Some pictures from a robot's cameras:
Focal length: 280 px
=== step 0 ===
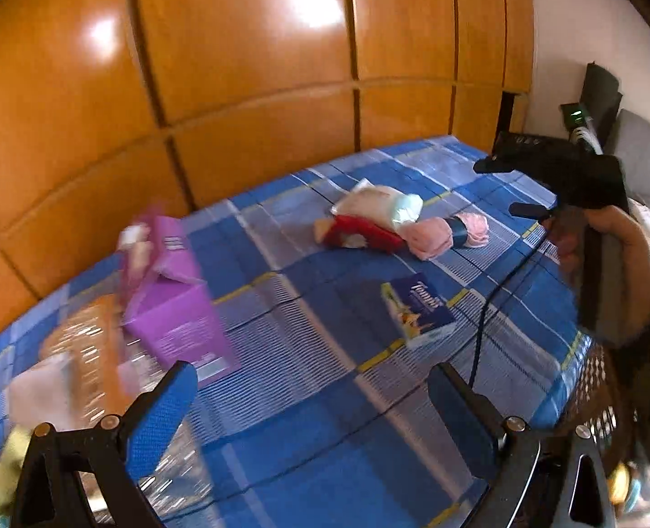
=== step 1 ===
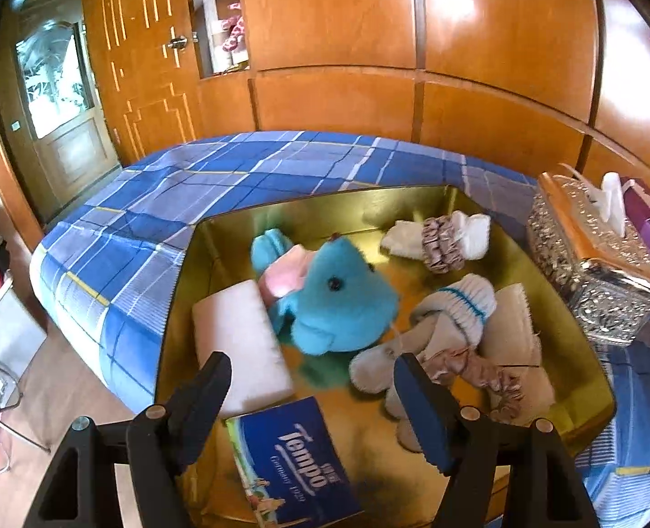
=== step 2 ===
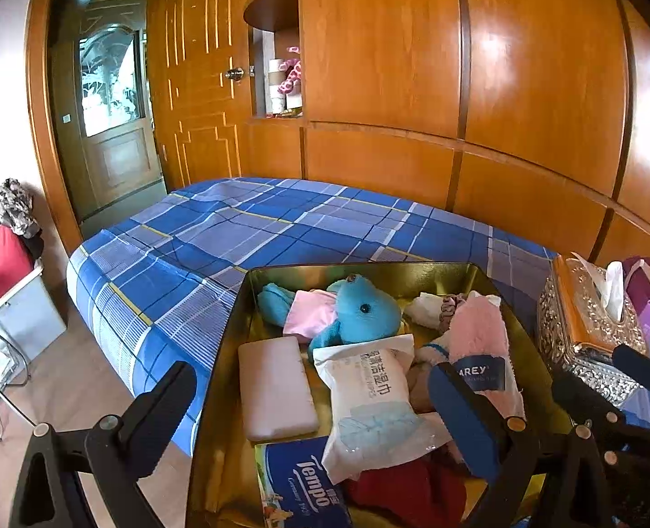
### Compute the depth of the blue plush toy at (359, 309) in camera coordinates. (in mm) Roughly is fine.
About 238 mm

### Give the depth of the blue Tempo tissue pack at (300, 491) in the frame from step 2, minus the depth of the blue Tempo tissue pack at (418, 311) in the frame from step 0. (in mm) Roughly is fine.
-126 mm

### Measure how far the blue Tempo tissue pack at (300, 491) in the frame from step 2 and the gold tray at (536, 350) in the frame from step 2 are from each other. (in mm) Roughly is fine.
About 224 mm

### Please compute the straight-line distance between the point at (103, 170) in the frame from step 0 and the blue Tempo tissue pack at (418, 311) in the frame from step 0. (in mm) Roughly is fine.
About 489 mm

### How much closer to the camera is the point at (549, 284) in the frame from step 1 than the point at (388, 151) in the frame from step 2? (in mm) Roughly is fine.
421 mm

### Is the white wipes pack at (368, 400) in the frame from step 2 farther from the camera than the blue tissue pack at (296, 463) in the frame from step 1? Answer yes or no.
Yes

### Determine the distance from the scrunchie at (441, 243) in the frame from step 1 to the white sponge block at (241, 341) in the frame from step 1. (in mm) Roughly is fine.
About 181 mm

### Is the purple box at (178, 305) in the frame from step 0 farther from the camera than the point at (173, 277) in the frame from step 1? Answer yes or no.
No

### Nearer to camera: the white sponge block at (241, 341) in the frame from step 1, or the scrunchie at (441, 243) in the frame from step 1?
The white sponge block

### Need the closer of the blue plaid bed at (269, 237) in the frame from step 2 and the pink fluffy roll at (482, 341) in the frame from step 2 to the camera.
The pink fluffy roll

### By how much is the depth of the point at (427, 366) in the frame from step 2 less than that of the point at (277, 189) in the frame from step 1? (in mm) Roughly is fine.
182 mm

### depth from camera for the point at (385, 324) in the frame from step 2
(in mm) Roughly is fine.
About 234 mm

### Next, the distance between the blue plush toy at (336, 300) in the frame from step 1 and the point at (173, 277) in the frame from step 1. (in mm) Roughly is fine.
About 193 mm

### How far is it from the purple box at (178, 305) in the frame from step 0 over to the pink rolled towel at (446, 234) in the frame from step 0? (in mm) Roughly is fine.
About 304 mm

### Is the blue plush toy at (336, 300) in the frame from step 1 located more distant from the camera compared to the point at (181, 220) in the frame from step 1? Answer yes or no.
No

